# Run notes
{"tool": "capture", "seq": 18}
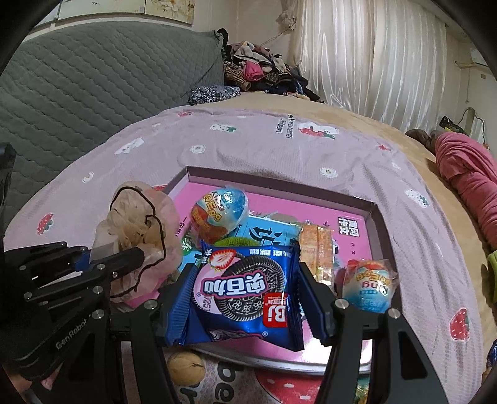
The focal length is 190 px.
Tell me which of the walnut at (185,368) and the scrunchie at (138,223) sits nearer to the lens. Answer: walnut
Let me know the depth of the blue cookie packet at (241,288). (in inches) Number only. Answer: 3.9
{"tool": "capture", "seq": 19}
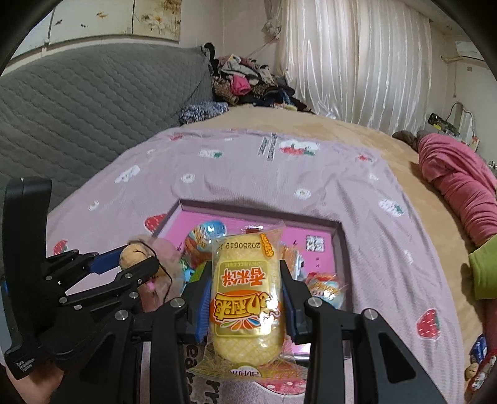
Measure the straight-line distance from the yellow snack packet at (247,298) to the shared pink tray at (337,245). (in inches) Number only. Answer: 10.1
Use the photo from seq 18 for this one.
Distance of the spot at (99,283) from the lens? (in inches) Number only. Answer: 3.6
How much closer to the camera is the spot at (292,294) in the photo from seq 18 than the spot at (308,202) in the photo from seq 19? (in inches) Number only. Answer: 11.0
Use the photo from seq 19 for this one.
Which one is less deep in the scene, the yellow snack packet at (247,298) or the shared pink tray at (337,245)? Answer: yellow snack packet
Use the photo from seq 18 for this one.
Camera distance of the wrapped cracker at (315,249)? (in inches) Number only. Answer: 7.3
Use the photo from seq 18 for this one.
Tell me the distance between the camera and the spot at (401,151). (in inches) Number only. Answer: 20.8
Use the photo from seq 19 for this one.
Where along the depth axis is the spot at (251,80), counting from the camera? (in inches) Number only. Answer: 55.4
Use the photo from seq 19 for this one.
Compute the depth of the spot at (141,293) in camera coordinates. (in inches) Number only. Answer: 8.5
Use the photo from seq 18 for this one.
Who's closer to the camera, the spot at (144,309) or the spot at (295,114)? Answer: spot at (144,309)
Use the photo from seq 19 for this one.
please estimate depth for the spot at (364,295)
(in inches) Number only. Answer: 9.0
